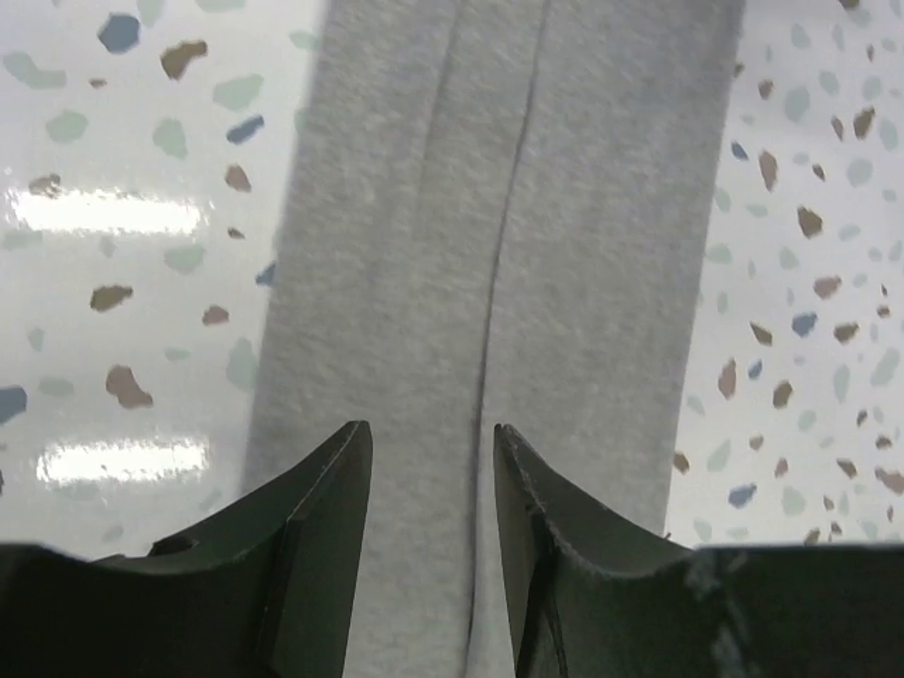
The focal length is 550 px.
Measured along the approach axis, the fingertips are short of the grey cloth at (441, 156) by 143 mm.
